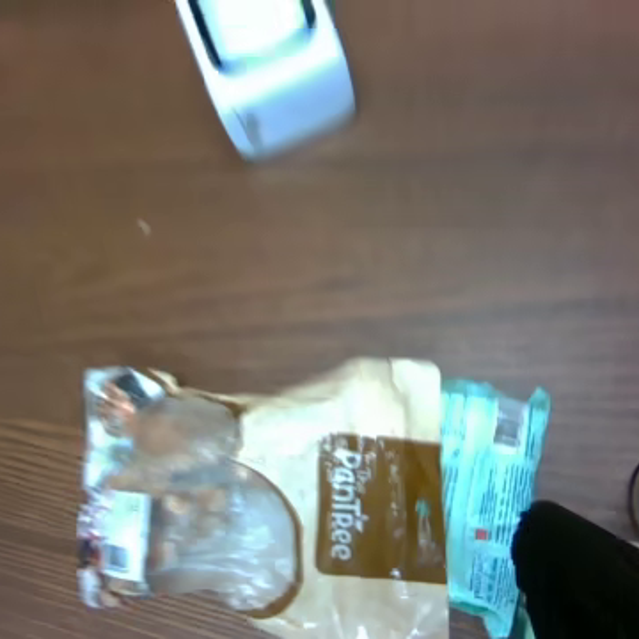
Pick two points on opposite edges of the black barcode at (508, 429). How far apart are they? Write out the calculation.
Actual size ≈ 2.4 cm
Opposite edges: (507, 445), (511, 401)
Apparent size = √((511 − 507)² + (445 − 401)²) = 44 px
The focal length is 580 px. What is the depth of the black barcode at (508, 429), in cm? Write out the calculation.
Distance from the camera = focal length × actual size ÷ apparent size = 580 × 2.4 ÷ 44 = 31.6 cm
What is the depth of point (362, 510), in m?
0.295
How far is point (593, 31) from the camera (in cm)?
37.5
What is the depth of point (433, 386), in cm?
31.8
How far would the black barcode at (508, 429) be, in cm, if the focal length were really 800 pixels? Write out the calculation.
Distance from the camera = focal length × actual size ÷ apparent size = 800 × 2.4 ÷ 44 = 43.6 cm
